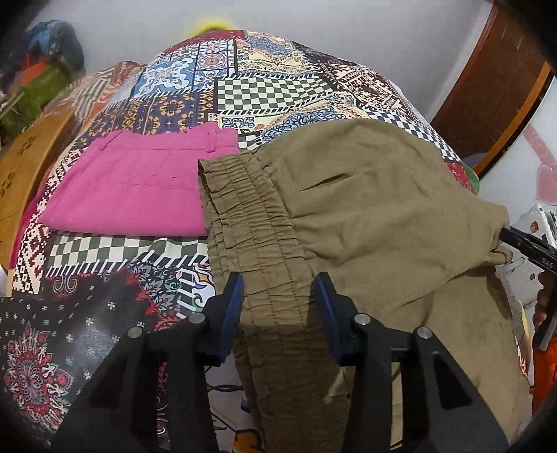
Camera-wise, point (x=424, y=79) or point (x=258, y=303), which is closer?
Point (x=258, y=303)

distance from camera to point (x=249, y=191), in centimetres?
15.9 centimeters

How far is point (x=420, y=249) from me, looking through this camera, in centimetres?
14.3 centimeters

I need to know: is point (x=376, y=197) nearer the camera than point (x=296, y=78) is? Write 1 for yes and 0 for no.
1

